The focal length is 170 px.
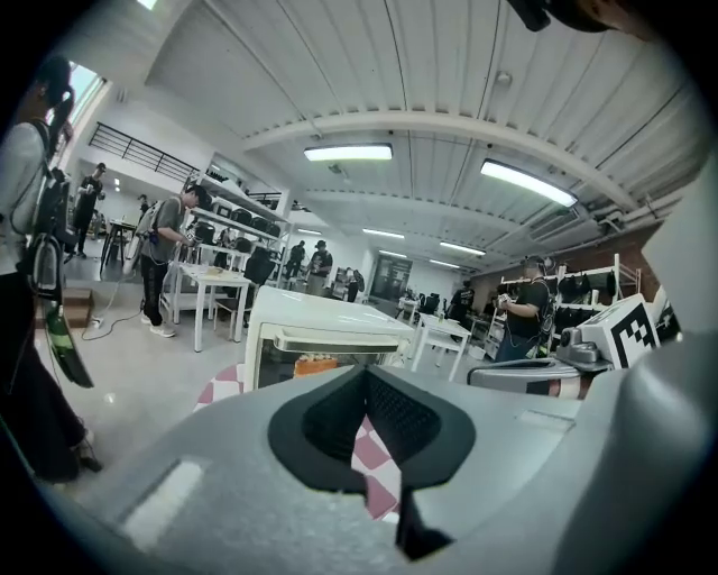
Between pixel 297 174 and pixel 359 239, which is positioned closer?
pixel 297 174

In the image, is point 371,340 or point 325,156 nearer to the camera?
point 371,340

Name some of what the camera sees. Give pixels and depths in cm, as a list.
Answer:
- oven (327, 336): 33.2 cm

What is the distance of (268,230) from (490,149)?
347.8 centimetres

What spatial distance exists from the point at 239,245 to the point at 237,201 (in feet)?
2.34

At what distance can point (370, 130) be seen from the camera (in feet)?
5.50

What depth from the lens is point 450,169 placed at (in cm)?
199.1

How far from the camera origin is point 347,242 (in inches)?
187.09

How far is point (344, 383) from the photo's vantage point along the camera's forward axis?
0.08 m

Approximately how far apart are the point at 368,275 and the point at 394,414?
14.880 feet

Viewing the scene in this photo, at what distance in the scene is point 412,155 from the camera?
1.96 m

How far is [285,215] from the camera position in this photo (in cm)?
336.1

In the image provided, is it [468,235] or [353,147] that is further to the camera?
[468,235]

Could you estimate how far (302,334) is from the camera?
307 mm

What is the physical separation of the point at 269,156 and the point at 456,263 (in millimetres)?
5067

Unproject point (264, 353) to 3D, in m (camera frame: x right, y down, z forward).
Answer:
(-0.204, 0.152, 0.315)

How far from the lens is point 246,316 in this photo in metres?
2.07

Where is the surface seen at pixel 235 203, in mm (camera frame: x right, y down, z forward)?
(-2065, -1277, 2271)
